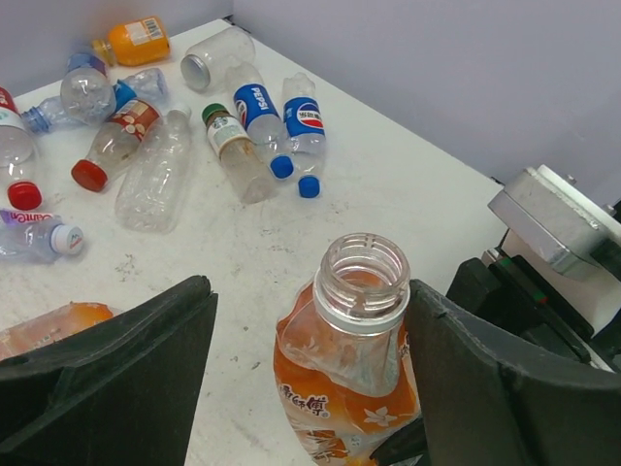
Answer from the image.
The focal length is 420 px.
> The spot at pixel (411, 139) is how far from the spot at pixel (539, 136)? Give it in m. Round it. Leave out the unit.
0.21
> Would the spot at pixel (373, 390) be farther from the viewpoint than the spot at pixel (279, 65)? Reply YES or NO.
NO
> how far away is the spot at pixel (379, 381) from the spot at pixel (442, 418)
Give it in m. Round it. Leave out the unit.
0.03
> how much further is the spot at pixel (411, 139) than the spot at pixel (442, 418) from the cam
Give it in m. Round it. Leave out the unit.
0.65
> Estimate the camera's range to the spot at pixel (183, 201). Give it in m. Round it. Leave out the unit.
0.57
